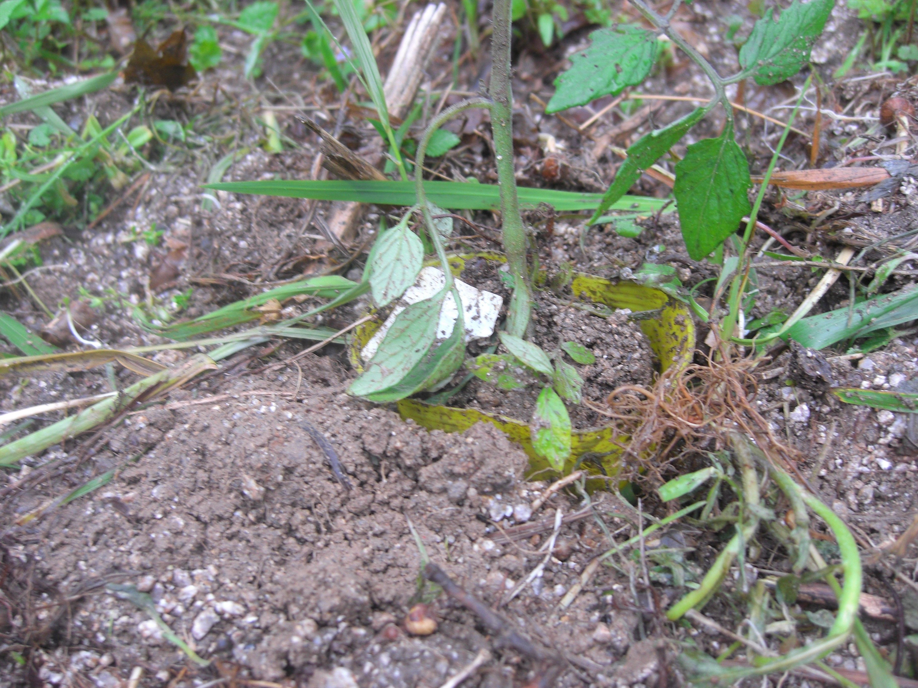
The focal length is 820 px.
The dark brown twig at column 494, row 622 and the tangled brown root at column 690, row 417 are 10.0cm apart.
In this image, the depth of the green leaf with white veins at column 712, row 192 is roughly 28.6cm.
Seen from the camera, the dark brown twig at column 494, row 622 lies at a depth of 24.1cm.
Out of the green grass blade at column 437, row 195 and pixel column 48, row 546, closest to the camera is pixel column 48, row 546.
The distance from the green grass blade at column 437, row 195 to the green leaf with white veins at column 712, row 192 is 11.5cm.
